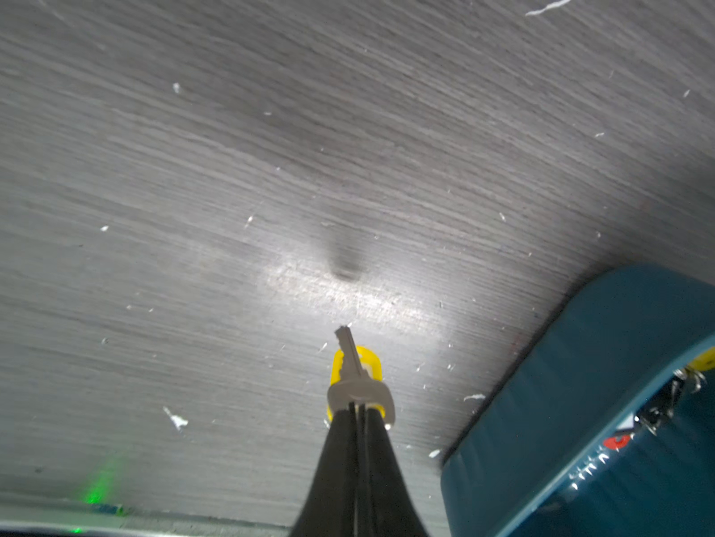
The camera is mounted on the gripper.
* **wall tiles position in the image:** Not in this picture.
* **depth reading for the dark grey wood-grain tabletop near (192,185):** 136 millimetres.
